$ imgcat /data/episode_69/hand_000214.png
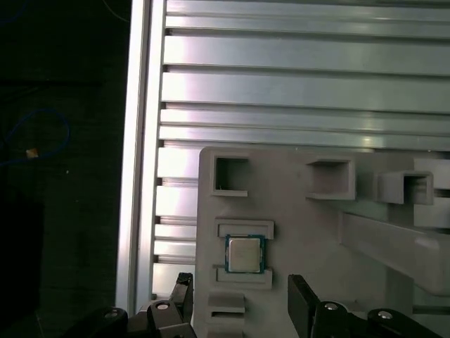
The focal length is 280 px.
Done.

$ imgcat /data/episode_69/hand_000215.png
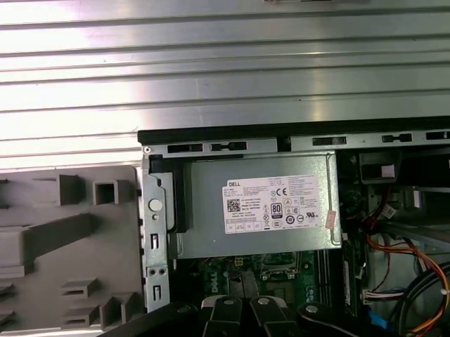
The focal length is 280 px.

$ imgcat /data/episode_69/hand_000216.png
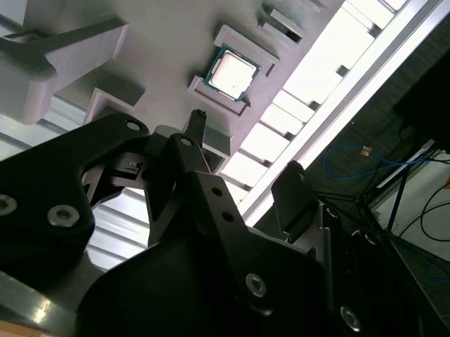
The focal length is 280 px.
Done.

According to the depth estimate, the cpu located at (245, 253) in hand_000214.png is 264 millimetres from the camera.
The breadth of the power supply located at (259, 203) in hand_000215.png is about 79 millimetres.
